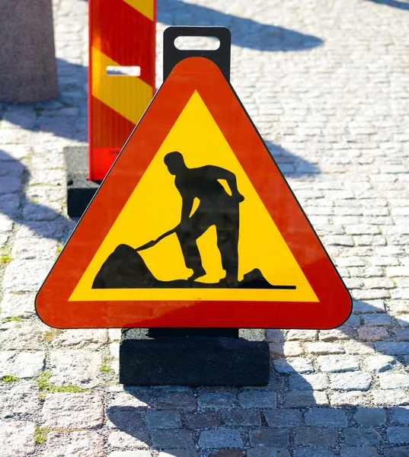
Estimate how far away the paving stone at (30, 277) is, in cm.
790.4
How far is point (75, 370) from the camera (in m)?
6.51
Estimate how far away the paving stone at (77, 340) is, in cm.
693.4
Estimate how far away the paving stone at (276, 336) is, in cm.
707.3
